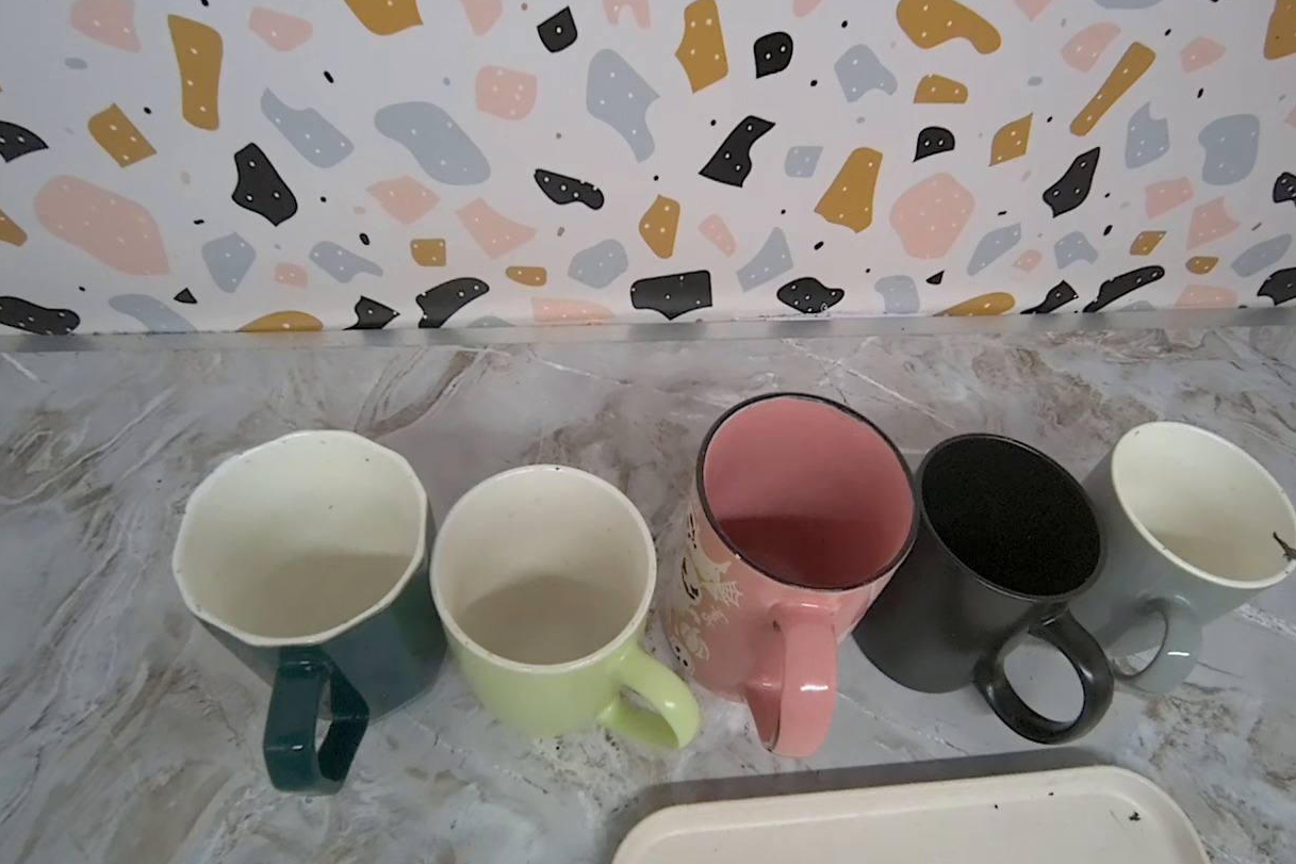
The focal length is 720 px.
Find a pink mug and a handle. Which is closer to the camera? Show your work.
Pink mug: pixel (801, 525), depth ≈ 34.4 cm
Handle: pixel (304, 765), depth ≈ 23.2 cm
Comparison: 23.2 < 34.4
Closer to the camera: handle
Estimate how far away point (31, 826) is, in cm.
29.9
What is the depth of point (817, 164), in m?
0.438
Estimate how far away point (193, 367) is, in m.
0.427
